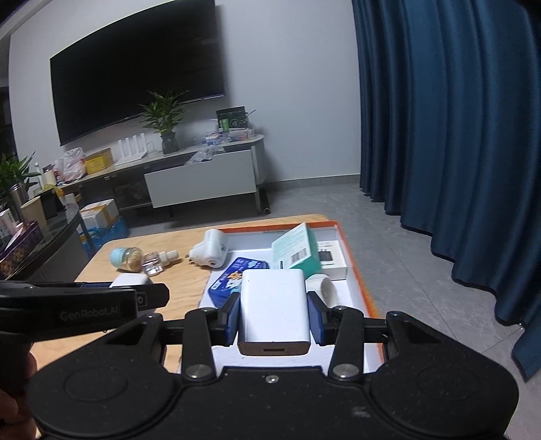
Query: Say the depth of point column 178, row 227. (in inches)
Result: 54.9
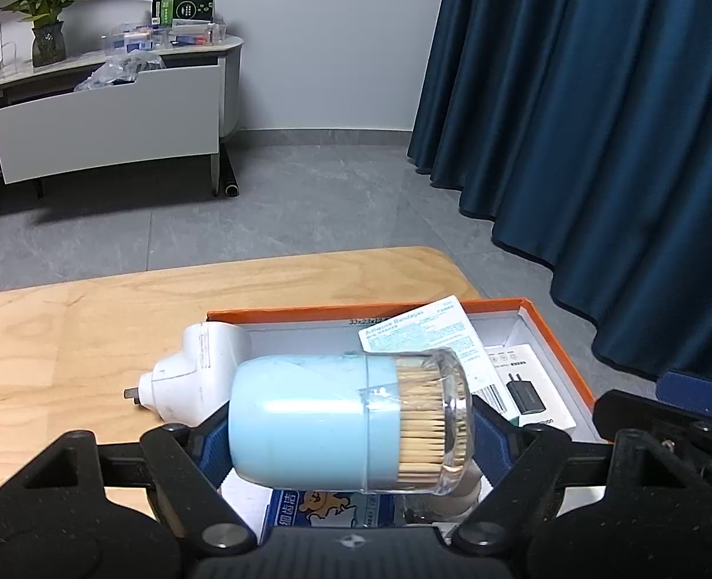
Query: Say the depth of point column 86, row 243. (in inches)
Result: 36.6
